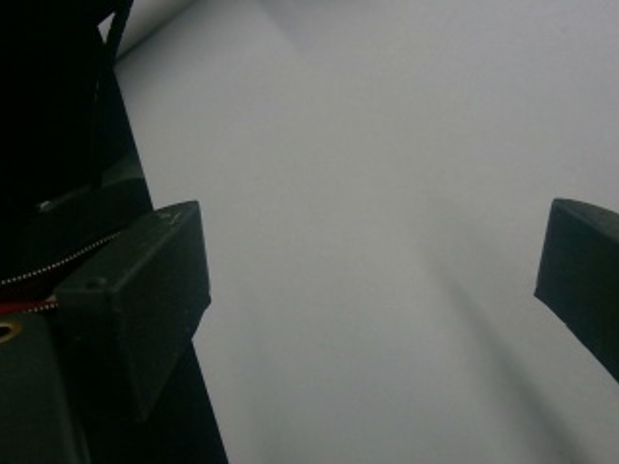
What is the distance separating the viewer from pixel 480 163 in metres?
0.19

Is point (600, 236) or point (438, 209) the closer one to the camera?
point (600, 236)

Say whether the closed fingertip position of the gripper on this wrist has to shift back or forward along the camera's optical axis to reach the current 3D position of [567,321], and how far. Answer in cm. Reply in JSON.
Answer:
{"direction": "back", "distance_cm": 2.0}

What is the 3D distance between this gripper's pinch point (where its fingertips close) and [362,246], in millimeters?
84

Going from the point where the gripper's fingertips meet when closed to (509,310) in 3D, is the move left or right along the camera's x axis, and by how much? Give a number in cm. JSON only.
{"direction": "right", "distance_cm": 5.7}

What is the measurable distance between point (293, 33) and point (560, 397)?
0.949ft

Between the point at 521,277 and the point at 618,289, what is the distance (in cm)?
8.2

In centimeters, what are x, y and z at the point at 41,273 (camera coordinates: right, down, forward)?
(-14.1, 2.2, 23.2)

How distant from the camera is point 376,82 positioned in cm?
24.7

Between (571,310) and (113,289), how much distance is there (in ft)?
0.30

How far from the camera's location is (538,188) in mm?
168

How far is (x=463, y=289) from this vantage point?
0.16 m

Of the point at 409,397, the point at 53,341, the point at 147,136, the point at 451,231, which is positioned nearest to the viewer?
the point at 53,341

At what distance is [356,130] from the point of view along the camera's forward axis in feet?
0.77

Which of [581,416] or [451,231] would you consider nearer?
[581,416]

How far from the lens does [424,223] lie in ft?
0.61

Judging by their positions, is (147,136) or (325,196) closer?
(325,196)

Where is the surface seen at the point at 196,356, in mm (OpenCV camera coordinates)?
(-54, 60, 206)

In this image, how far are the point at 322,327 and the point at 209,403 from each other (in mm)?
61

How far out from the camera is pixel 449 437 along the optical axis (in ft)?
0.46

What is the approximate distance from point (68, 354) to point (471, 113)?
0.643 ft

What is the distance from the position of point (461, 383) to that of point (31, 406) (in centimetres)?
13.2

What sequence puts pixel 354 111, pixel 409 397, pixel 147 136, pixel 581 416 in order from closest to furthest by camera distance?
pixel 581 416 → pixel 409 397 → pixel 354 111 → pixel 147 136

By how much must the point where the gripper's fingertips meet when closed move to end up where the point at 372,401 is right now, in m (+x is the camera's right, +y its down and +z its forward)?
(0.006, 0.056, 0.047)

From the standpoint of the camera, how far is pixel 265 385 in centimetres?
18.2

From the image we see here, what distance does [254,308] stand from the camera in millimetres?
206

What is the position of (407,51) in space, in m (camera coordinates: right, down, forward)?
(0.059, -0.109, 0.248)
